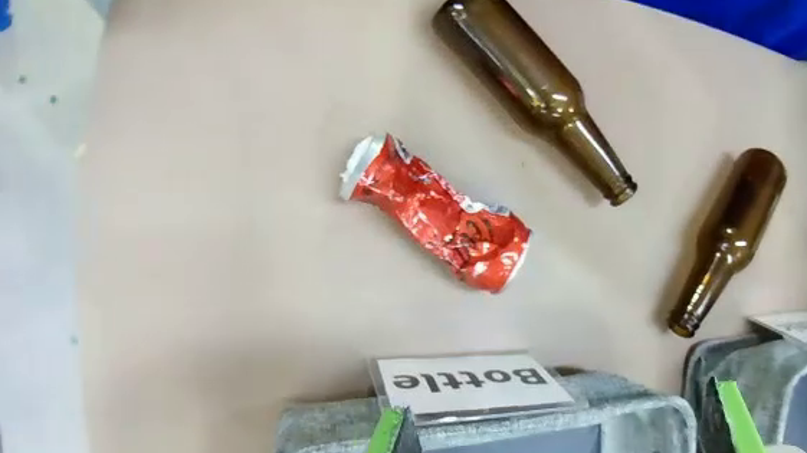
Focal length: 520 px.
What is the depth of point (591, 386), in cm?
34.0
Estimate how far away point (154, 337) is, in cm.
29.6
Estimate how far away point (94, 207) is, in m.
0.286
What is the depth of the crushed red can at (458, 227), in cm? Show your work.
True size ≈ 12.6 cm
Edge pixels: (351, 156), (519, 267)
Size in pixels = √((519 - 351)² + (267 - 156)²) = 201 px
Distance = focal length × true size / size in pixels = 520 × 12.6 / 201 = 32.6 cm
